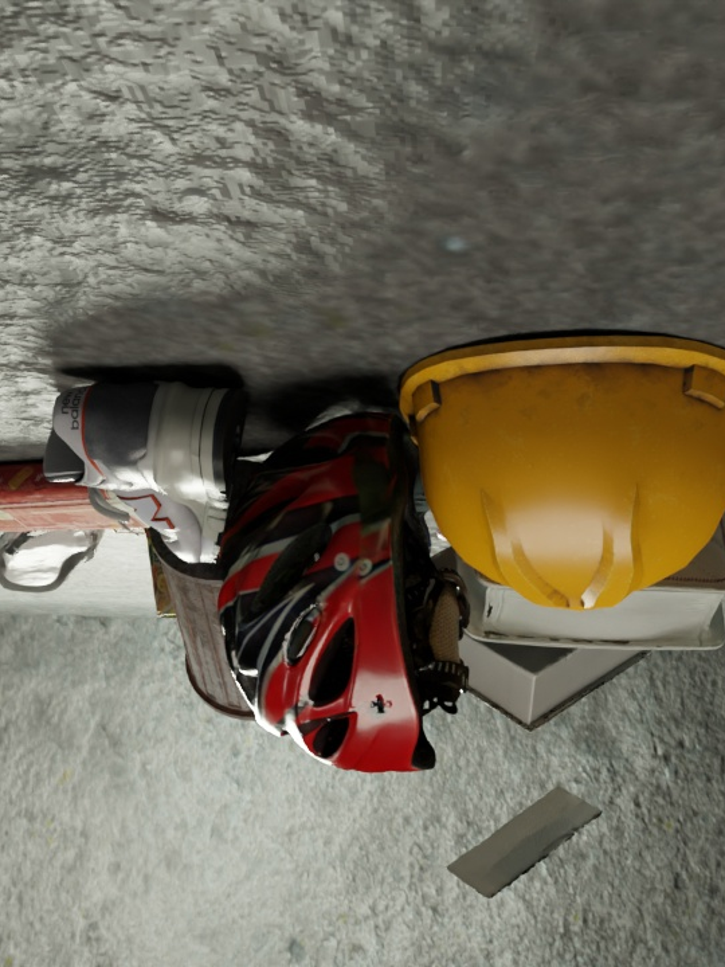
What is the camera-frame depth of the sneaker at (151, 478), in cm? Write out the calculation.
Edges: (44, 457), (236, 457)
Actual span parallel to the image plane ≈ 12.7 cm
Span in pixels = 236 − 44 = 192 px
Focal length ≈ 1230 px
Depth = focal length × actual span / span in pixels = 1230 × 12.7 / 192 = 81.4 cm
